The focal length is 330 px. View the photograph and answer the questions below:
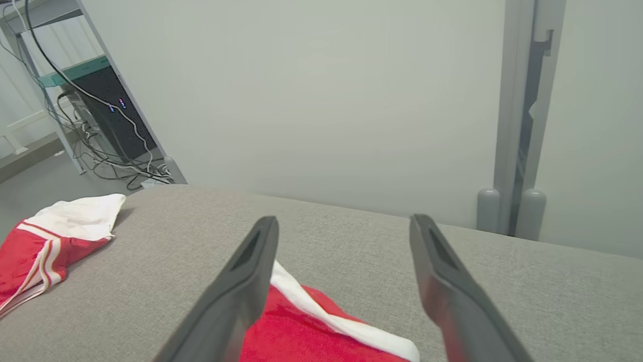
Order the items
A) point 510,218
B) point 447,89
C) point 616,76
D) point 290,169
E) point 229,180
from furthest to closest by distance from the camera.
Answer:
point 229,180 > point 290,169 > point 510,218 > point 447,89 > point 616,76

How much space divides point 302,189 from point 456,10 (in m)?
0.531

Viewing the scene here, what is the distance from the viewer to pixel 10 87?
187.4 cm

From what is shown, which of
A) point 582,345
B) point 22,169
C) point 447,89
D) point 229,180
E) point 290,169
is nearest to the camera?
point 582,345

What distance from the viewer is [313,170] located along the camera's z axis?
0.779m

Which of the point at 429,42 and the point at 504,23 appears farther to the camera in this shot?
the point at 429,42

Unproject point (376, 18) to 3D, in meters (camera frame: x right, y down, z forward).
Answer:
(0.087, -0.259, 0.509)

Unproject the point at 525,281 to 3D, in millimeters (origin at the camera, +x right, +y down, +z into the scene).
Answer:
(186, 93, 292)

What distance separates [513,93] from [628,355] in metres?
0.367

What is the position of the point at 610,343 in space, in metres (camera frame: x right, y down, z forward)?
(0.214, 0.121, 0.229)

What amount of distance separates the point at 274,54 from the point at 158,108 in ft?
1.580

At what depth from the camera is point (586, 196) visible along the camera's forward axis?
50.2cm

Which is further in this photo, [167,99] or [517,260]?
[167,99]

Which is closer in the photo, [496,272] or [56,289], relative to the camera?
[496,272]

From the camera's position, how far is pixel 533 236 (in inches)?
23.01

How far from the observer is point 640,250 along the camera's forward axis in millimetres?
502

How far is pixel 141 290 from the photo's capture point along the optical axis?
0.370 m

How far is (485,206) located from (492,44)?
0.289m

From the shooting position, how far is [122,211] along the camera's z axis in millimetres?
553

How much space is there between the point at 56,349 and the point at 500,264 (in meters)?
0.441

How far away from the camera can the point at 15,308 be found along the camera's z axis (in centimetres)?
39.6

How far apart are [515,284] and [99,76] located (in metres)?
1.702

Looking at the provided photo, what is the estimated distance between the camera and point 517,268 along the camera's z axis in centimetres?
30.8
